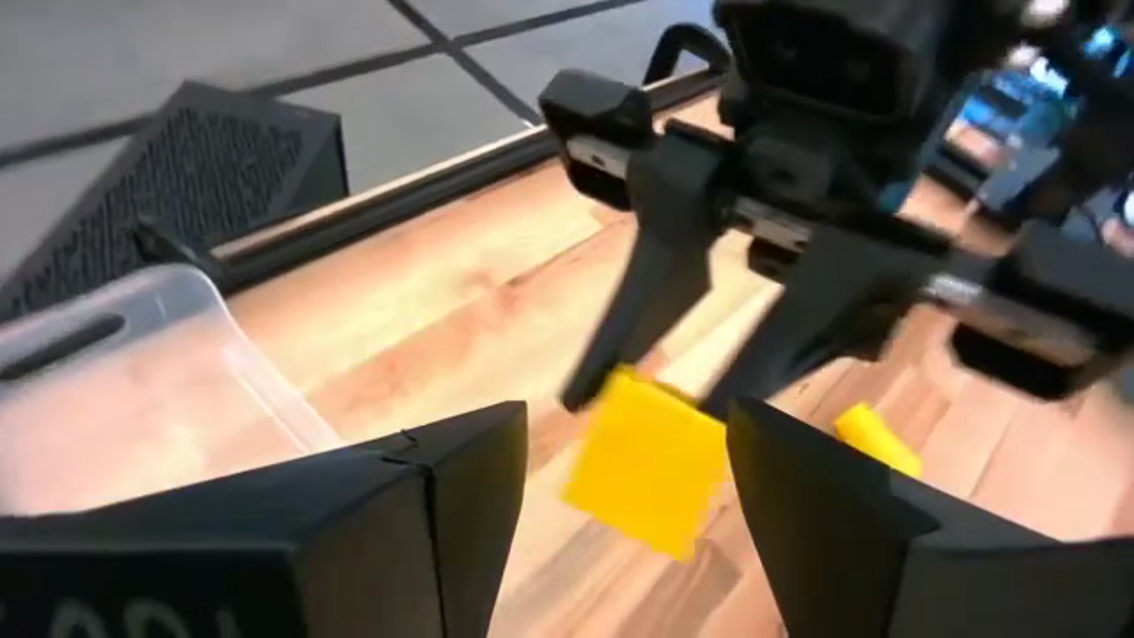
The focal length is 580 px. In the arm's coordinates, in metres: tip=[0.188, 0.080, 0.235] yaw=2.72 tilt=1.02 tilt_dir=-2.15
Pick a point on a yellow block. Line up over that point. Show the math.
Yellow block: pixel (647, 477)
Where the gripper would land: (590, 477)
Gap right in the picture ~ 0.012 m
Gap up in the picture ~ 0.000 m
Picture right, in the arm's axes = (cos(yaw), sin(yaw)) = (cos(2.72), sin(2.72)) = (-0.912, 0.409)
Picture up, in the arm's axes = (-sin(yaw), cos(yaw)) = (-0.409, -0.912)
Move = gap right * picture right + gap up * picture up = 0.012 * (-0.912, 0.409) + 0.000 * (-0.409, -0.912) = (-0.011, 0.005) m
Goal = tip + move = (0.188, 0.080) + (-0.011, 0.005) = (0.177, 0.085) m
Distance to move = sqrt((-0.011)**2 + 0.005**2) = 0.012 m
Lined up before the move (within 0.02 m)? 0.012 < 0.02, so yes
